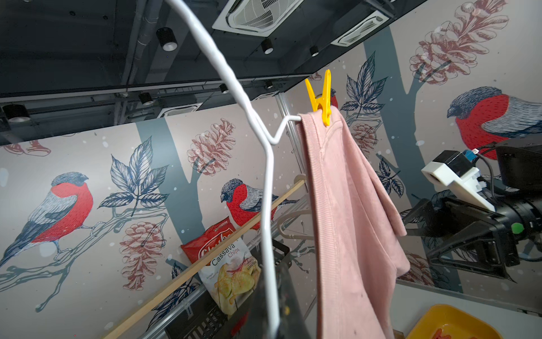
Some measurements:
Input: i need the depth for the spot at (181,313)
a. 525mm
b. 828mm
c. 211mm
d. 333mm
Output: a.
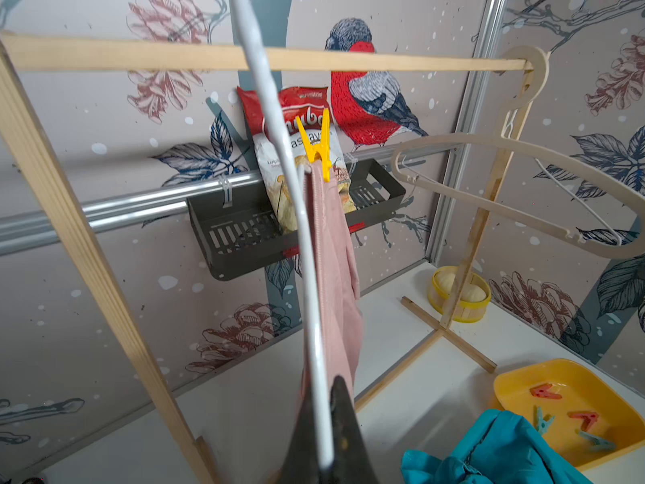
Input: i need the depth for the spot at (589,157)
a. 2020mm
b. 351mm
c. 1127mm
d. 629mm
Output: d.
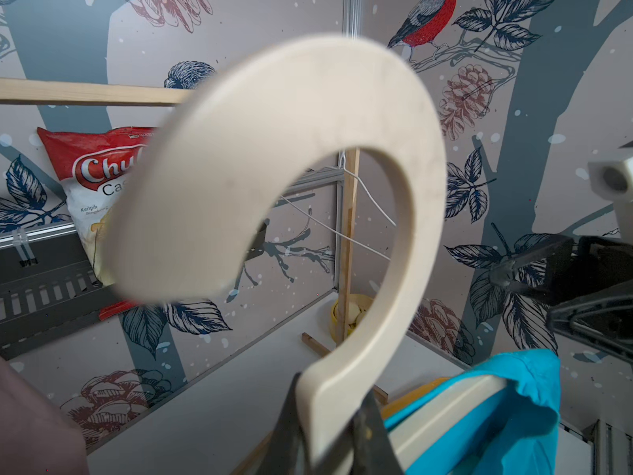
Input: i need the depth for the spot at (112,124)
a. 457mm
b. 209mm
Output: a.
